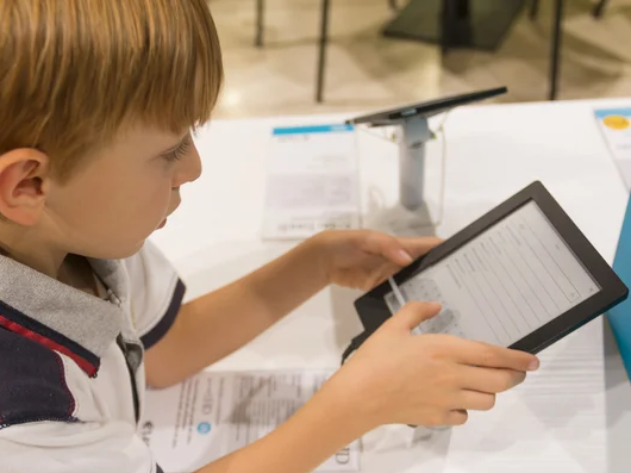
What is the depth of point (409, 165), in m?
0.925
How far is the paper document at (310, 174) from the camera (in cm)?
98.7
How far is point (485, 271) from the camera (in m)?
0.654
